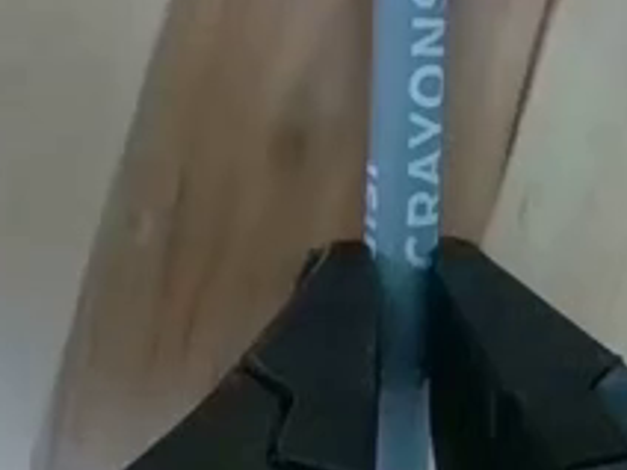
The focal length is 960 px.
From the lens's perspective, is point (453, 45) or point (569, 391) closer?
point (569, 391)

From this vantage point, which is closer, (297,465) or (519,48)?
(297,465)

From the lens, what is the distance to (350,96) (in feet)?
0.362

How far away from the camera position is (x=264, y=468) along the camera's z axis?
6.2 centimetres

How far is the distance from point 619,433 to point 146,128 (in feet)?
0.204

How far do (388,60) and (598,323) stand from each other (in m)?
0.048

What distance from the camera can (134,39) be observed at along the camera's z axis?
10.5 centimetres

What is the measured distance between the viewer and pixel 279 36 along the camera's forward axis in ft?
0.352

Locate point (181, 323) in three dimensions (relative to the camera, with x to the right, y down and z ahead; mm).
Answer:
(-15, 10, 113)

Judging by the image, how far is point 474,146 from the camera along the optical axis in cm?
11.5

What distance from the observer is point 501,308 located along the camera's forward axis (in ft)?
0.286

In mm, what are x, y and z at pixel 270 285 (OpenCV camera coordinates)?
(-5, 6, 114)

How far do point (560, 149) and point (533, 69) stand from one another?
0.010 metres

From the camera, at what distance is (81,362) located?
0.367 ft

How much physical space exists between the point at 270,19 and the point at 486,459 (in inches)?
2.15

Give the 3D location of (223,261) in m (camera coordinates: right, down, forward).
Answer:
(-0.010, 0.003, 0.112)

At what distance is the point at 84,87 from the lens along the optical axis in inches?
4.12

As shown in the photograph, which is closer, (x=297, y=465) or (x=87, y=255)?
(x=297, y=465)

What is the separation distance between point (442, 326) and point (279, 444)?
0.030m

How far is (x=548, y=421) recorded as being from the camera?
0.223ft
